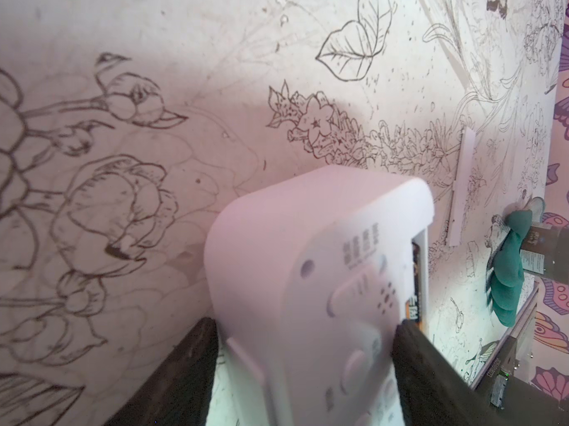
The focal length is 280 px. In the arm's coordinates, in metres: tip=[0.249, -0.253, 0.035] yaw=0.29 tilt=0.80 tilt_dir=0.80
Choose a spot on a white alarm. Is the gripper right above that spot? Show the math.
White alarm: pixel (315, 253)
Going straight down, the gripper lands at: (305, 335)
Offset right in the picture ≈ -0.014 m, after correcting for the viewing angle (in raw pixels, the point is right of the landing spot)
Offset up in the picture ≈ 0.037 m
Picture right, in the arm's axes = (cos(yaw), sin(yaw)) = (cos(0.29), sin(0.29)) = (0.958, 0.286)
Picture up, in the arm's axes = (-sin(yaw), cos(yaw)) = (-0.286, 0.958)
Move = offset right × picture right + offset up × picture up = -0.014 × (0.958, 0.286) + 0.037 × (-0.286, 0.958) = (-0.024, 0.031) m
New position = tip + move = (0.249, -0.253) + (-0.024, 0.031) = (0.225, -0.222) m
Distance to move = √((-0.024)² + 0.031²) = 0.039 m
Lined up (within 0.02 m)? 0.039 ≥ 0.02, so no
